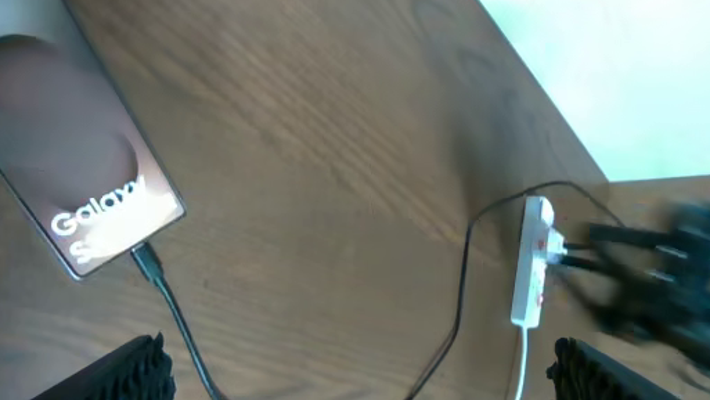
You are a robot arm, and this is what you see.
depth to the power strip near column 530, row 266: 69cm
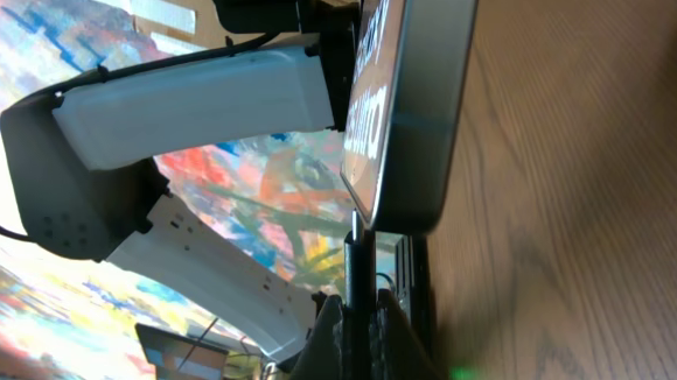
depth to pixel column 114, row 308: 187cm
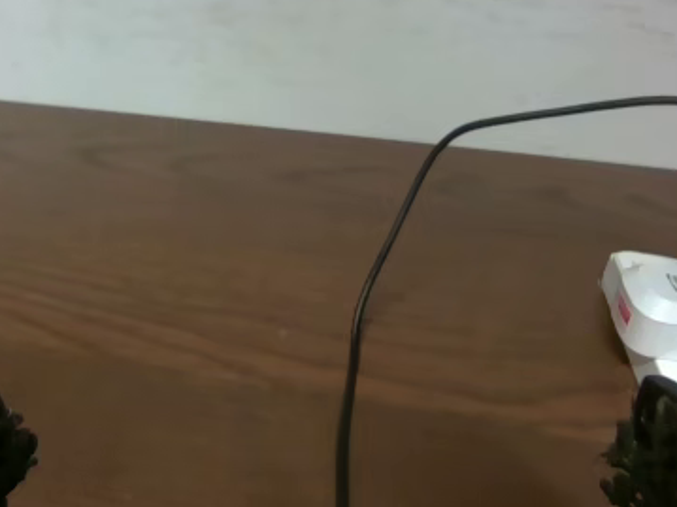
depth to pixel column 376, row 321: 38cm
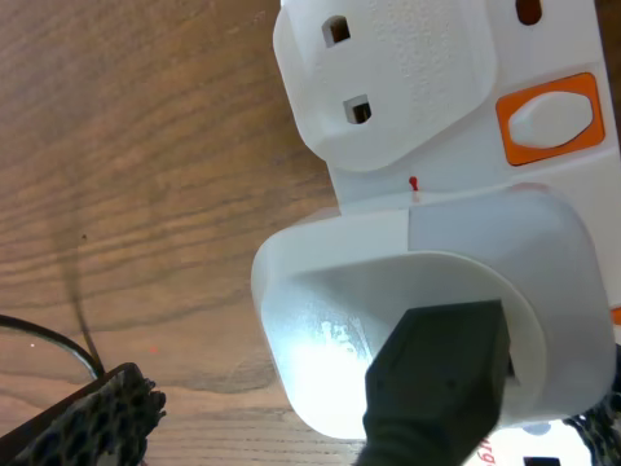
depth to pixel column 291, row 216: 14cm
